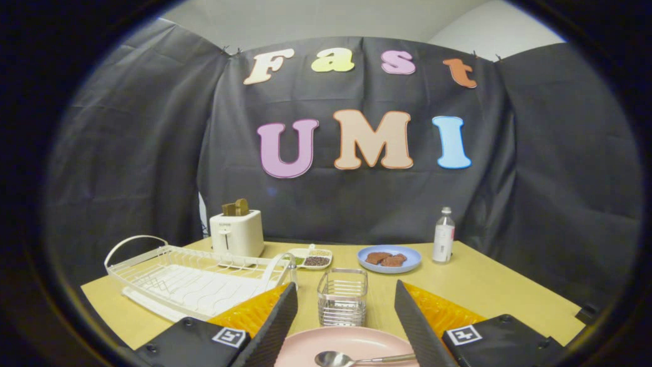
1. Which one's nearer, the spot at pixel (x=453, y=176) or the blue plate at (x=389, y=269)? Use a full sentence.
Comparing the spot at pixel (x=453, y=176) with the blue plate at (x=389, y=269), the nearer to the camera is the blue plate at (x=389, y=269).
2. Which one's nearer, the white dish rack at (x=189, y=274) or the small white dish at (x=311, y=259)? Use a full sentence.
Comparing the white dish rack at (x=189, y=274) with the small white dish at (x=311, y=259), the nearer to the camera is the white dish rack.
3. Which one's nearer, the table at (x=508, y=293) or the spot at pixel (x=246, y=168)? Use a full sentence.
Comparing the table at (x=508, y=293) with the spot at pixel (x=246, y=168), the nearer to the camera is the table at (x=508, y=293).
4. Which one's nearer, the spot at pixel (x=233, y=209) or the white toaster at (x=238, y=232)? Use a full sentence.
Comparing the spot at pixel (x=233, y=209) with the white toaster at (x=238, y=232), the nearer to the camera is the white toaster at (x=238, y=232).
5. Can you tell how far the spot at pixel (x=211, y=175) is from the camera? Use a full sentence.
The scene depth at the spot at pixel (x=211, y=175) is 93 cm.
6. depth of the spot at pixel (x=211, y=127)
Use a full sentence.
The depth of the spot at pixel (x=211, y=127) is 93 cm.
